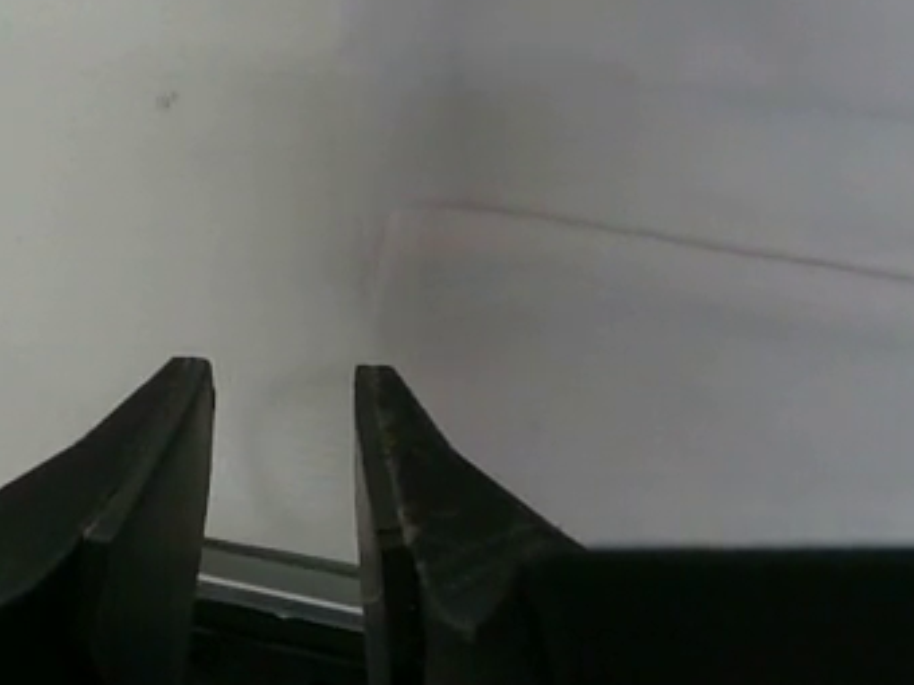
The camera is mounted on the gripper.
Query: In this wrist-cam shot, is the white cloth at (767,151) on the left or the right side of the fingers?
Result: right
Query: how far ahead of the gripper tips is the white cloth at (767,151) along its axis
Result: 4.7 cm
